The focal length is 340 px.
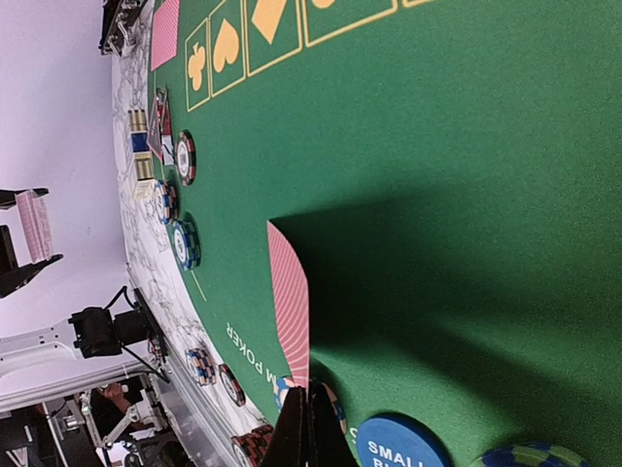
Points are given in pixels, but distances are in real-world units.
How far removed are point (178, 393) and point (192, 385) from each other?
16.9 centimetres

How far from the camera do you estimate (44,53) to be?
0.495 m

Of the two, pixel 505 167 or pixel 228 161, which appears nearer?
pixel 505 167

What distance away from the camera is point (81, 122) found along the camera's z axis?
0.591 meters

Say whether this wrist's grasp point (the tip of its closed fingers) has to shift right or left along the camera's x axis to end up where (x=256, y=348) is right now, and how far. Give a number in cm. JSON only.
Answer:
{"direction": "left", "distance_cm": 3.0}

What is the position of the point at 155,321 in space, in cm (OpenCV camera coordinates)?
(-25.2, 15.5, 52.2)

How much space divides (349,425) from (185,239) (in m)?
0.171

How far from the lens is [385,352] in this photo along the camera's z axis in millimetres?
111

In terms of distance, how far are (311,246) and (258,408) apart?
0.151 m

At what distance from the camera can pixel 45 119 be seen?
0.538 metres

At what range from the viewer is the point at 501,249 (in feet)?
0.239

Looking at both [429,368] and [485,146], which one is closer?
[485,146]

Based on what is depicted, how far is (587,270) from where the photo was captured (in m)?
0.055

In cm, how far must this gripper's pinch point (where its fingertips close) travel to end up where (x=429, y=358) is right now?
4.0

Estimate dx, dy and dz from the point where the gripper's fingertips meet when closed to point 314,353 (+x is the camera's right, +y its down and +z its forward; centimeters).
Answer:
(0.4, 0.4, 5.2)

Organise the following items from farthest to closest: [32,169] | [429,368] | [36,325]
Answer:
[36,325], [32,169], [429,368]

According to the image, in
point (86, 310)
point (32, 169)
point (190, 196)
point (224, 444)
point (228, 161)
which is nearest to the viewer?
point (228, 161)

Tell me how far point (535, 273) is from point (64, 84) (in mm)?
810

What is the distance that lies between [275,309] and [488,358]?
0.104 metres

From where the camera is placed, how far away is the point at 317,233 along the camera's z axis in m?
0.130

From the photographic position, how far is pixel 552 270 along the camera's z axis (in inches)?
2.46

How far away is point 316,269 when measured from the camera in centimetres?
13.4

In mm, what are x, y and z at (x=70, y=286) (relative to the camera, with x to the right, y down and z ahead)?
(-552, 132, 656)

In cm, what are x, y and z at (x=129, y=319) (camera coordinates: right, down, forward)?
(-31.8, 16.3, 54.5)

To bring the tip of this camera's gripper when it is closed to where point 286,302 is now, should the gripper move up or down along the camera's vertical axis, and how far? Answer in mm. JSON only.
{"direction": "up", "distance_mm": 21}

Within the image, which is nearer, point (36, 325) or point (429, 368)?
point (429, 368)

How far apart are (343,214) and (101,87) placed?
2.398 feet
